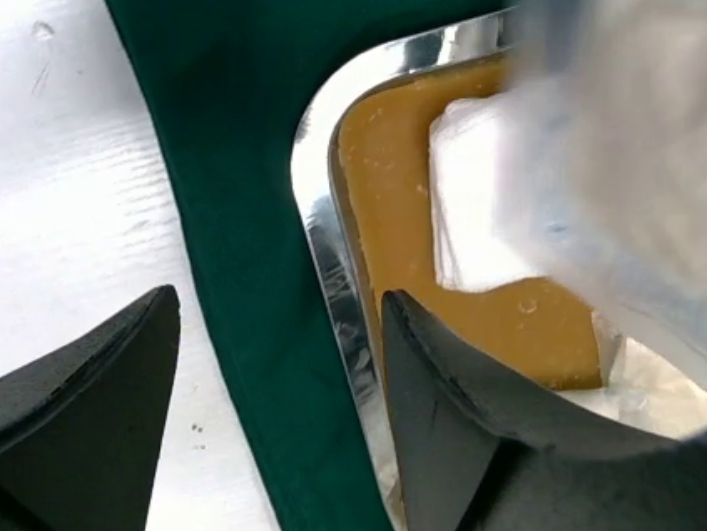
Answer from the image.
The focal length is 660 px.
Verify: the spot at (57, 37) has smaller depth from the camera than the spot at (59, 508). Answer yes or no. no
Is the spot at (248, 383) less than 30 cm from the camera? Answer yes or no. yes
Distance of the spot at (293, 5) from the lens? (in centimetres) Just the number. 18.5
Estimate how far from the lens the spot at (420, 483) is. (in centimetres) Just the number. 10.7
